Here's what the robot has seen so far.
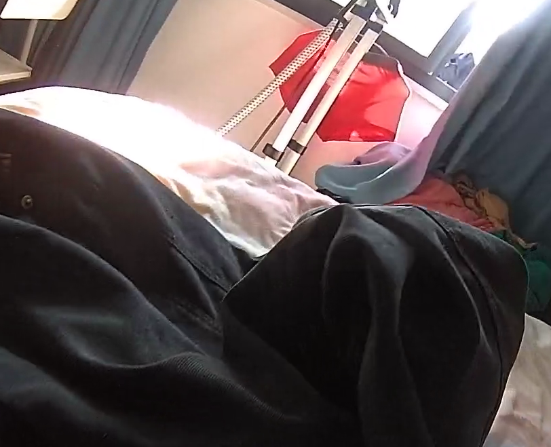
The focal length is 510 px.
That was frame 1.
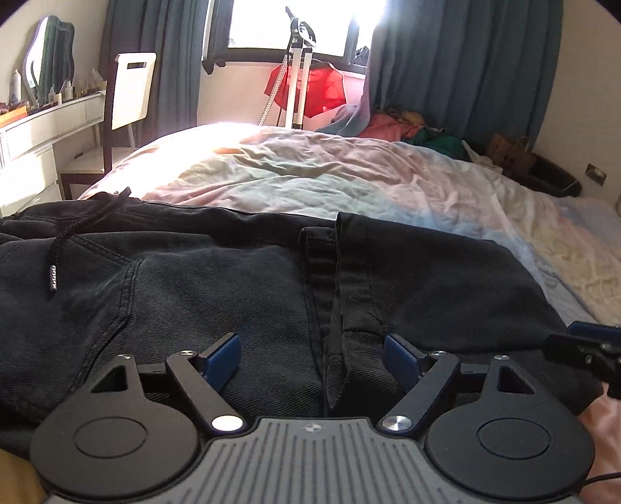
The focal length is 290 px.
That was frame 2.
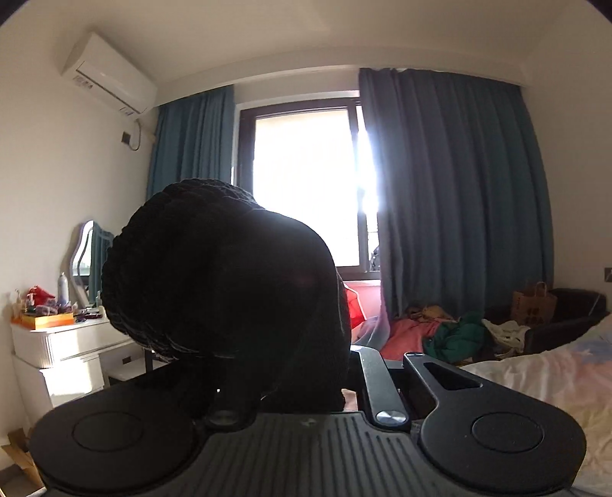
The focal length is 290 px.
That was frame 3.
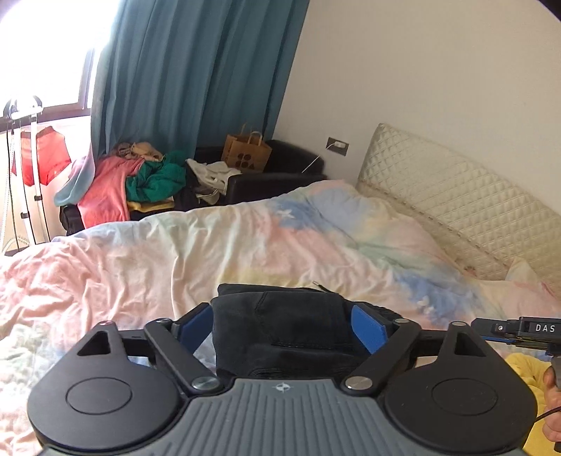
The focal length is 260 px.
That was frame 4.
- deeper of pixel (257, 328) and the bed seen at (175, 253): The bed seen at (175, 253)
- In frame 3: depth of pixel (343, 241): 2.06 metres
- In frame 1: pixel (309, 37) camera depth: 1.44 metres
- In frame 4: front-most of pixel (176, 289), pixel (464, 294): Pixel (176, 289)
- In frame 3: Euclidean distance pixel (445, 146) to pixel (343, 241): 1.01 metres
